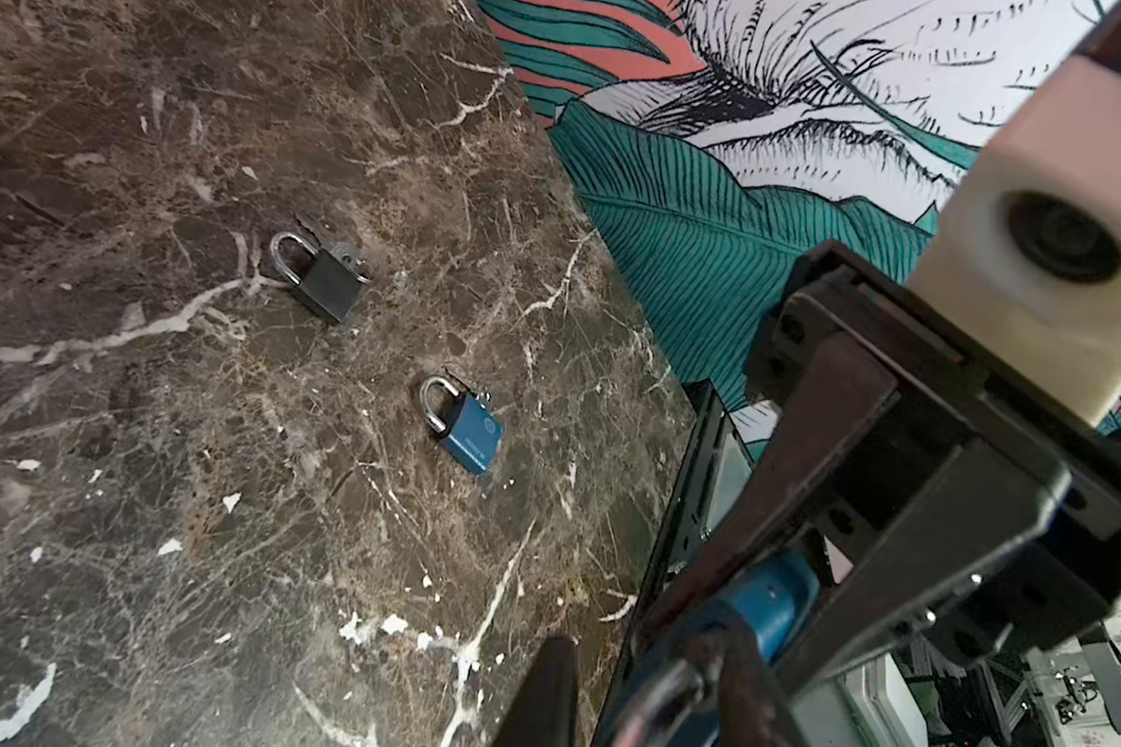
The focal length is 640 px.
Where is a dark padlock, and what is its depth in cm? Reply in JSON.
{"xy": [327, 289], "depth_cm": 34.6}
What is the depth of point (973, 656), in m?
0.166
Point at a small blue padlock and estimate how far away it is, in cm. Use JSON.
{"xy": [465, 427], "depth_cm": 39.7}
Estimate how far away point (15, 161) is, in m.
0.252
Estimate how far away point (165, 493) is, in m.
0.256
